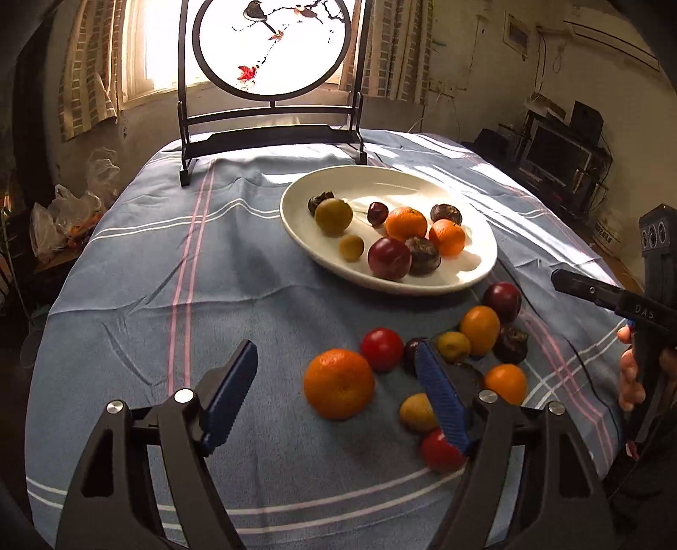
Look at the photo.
### Estimate, in the real 3D scene, the distance from the spot at (549, 177) to the spot at (276, 178).
[1] 100.5 centimeters
[2] 38.0 centimeters
[3] 61.8 centimeters
[4] 163.6 centimeters
4

### i need the depth for the spot at (517, 386)
[1] 62.8 centimeters
[2] 6.7 centimeters
[3] 14.2 centimeters
[4] 29.8 centimeters
3

### Compute the depth difference, the spot at (421, 190) minus the spot at (319, 367).
[1] 22.3 centimeters
[2] 41.1 centimeters
1

### Which is nearer to us in this shot, the spot at (284, 463) or the spot at (549, 177)?
[1] the spot at (549, 177)
[2] the spot at (284, 463)
2

### Depth to the spot at (276, 178), please.
[1] 74.6 centimeters
[2] 138.9 centimeters
[3] 40.1 centimeters
3

### Find the distance between the spot at (367, 474) and the camera.
[1] 12.5 centimeters
[2] 21.6 centimeters
1

